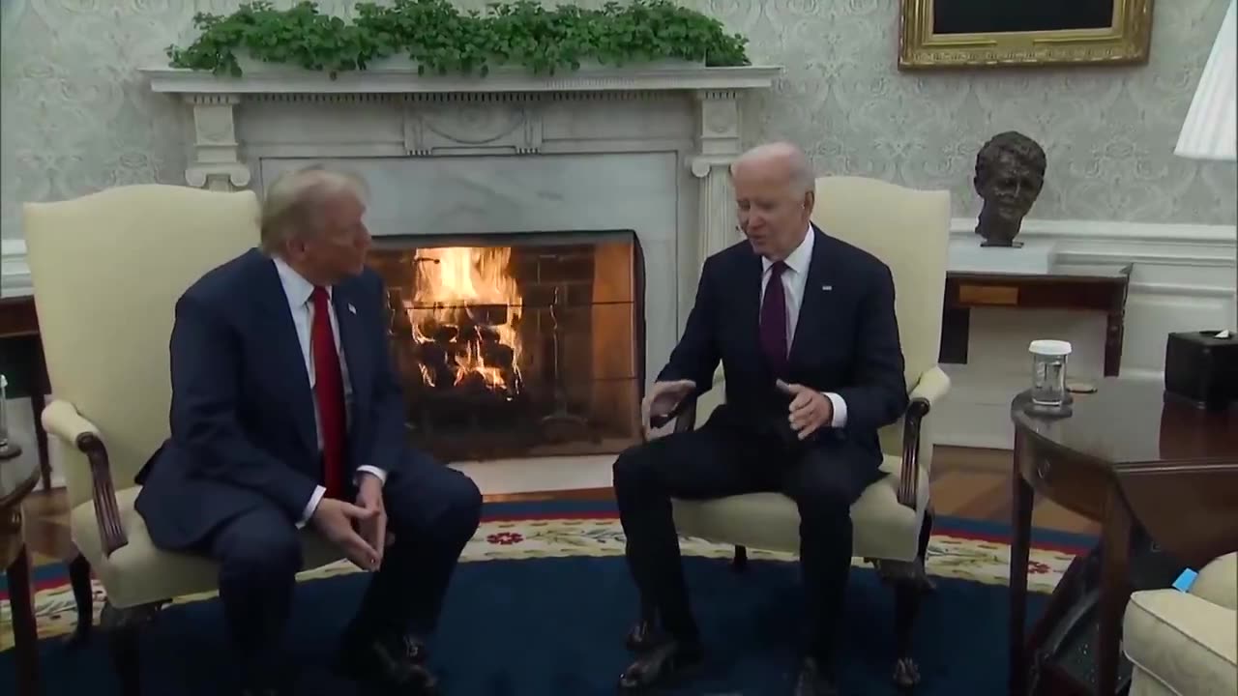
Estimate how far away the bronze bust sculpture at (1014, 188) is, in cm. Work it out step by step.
Endpoints: (1017, 131), (995, 246)
Physical size ≈ 39.1 cm
Apparent size = √((1017 - 995)² + (246 - 131)²) = 117 px
Focal length ≈ 1140 px
Distance = focal length × physical size / apparent size = 1140 × 39.1 / 117 = 381.0 cm
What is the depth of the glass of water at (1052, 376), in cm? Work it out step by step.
Endpoints: (1050, 339), (1046, 406)
Physical size ≈ 13.0 cm
Apparent size = √((1050 - 1046)² + (406 - 339)²) = 67 px
Distance = focal length × physical size / apparent size = 1140 × 13.0 / 67 = 221.2 cm
